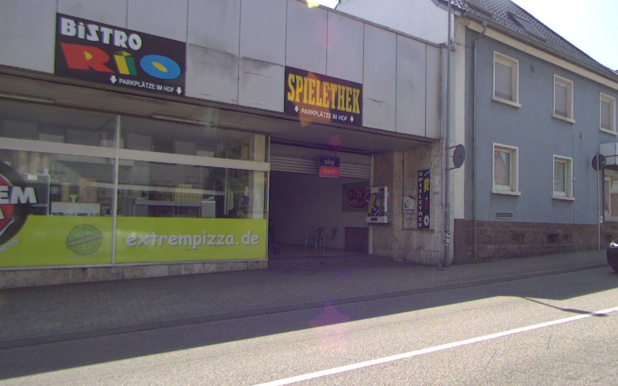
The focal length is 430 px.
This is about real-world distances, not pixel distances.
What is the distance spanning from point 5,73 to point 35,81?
1.35ft

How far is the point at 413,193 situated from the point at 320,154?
9.62 feet

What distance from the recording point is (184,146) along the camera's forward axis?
13.3 meters

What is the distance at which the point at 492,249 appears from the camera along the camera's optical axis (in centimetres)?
1262

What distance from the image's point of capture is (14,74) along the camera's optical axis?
773 cm

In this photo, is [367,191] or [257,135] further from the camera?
[367,191]

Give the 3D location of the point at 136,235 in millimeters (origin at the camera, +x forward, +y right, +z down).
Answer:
(9149, -3524, 850)

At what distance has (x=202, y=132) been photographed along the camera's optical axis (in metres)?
11.0

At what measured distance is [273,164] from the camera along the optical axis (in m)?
11.8

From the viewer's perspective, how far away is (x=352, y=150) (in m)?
13.1

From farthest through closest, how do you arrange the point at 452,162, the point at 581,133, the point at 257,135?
1. the point at 581,133
2. the point at 452,162
3. the point at 257,135

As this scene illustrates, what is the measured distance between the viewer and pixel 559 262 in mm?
11192

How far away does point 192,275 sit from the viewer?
30.9 ft

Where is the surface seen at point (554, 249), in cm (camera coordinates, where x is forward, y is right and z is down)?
(1434, 848, 186)

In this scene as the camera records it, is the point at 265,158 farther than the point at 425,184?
No

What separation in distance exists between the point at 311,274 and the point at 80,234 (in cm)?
462

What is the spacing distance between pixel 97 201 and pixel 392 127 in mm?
7254

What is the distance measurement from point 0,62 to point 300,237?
12447 mm

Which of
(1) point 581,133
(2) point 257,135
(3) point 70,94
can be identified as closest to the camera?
(3) point 70,94

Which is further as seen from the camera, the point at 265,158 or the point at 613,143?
the point at 613,143

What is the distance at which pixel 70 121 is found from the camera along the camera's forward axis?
10223 millimetres

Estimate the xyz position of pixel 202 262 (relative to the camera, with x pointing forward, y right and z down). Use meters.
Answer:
(9.79, -2.36, 1.49)

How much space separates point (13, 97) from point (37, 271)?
121 inches
